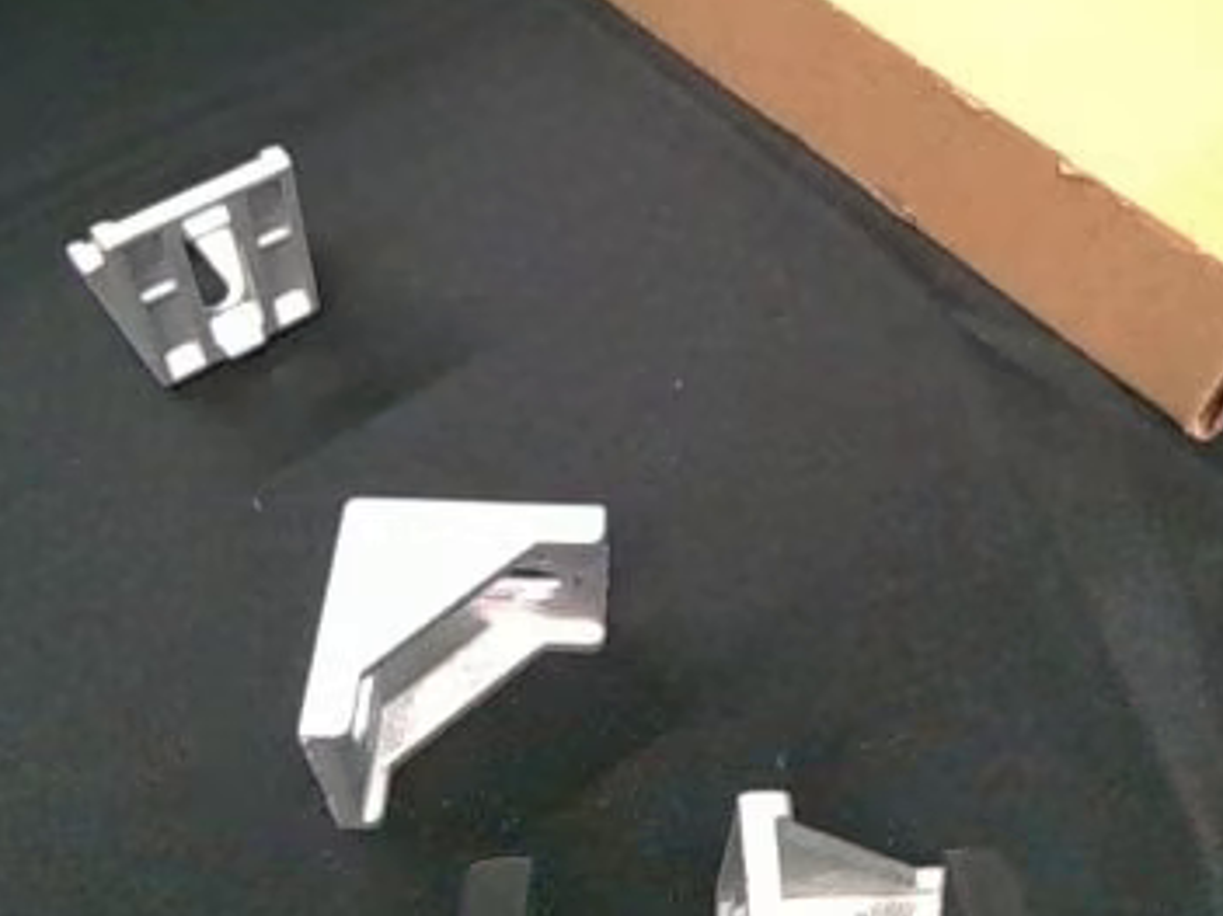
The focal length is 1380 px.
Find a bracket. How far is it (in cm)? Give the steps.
Location: (200, 273)
Edge pixels: (109, 316), (304, 231)
Size in pixels = √((304 - 109)² + (316 - 231)²) = 213 px
Physical size ≈ 3.7 cm
Depth = focal length × physical size / size in pixels = 1380 × 3.7 / 213 = 24.0 cm
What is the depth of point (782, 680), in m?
0.232
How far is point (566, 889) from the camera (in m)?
0.210
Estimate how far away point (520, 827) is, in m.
0.215
